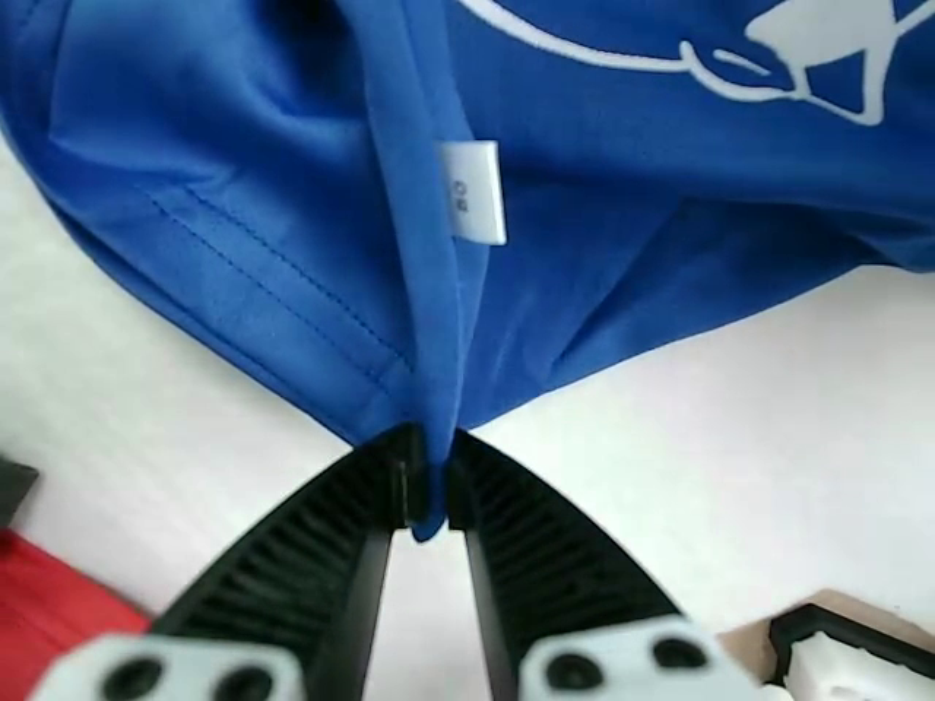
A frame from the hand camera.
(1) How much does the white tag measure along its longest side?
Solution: 2.1 centimetres
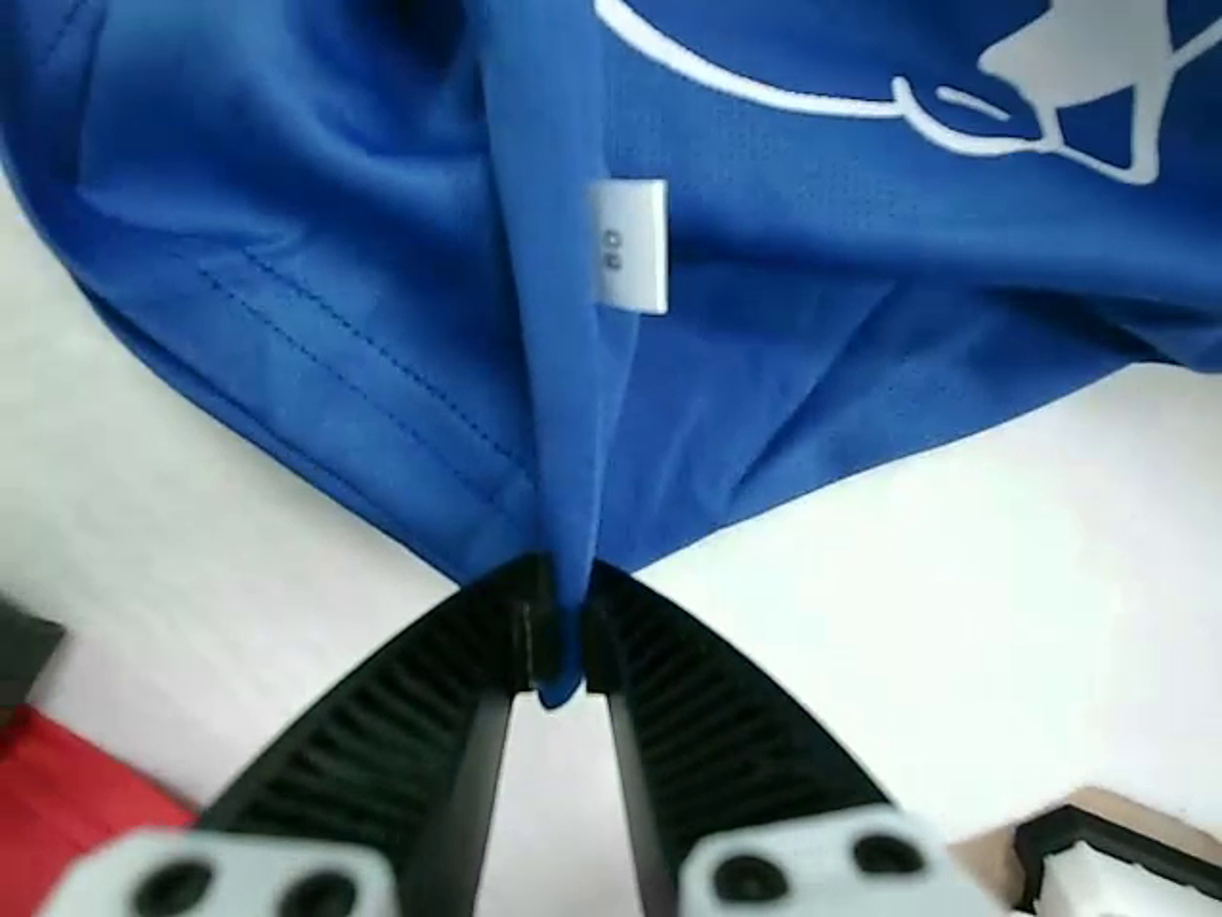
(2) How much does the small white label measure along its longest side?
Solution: 2.0 centimetres
